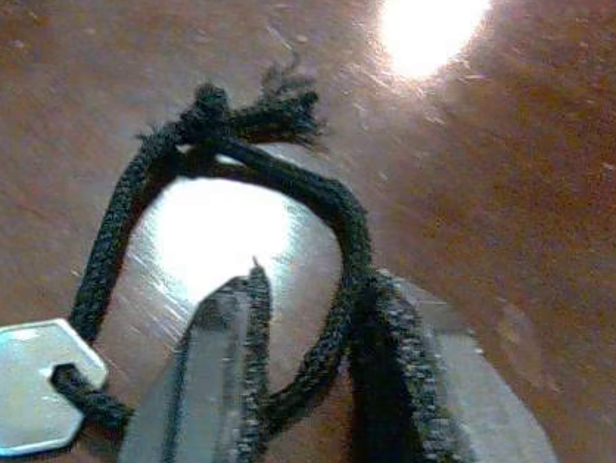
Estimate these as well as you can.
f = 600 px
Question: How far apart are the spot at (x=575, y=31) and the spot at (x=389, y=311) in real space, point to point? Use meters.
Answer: Estimated: 0.104 m.

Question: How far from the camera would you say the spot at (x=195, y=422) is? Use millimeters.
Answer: The depth is 71 mm.

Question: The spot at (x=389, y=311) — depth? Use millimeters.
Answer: Roughly 90 mm.

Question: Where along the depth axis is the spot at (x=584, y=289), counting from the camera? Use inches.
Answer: The spot at (x=584, y=289) sits about 4.7 in away.

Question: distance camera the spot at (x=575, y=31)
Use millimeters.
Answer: Maybe 154 mm.

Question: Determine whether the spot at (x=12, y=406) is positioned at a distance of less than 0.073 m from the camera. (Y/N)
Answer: N

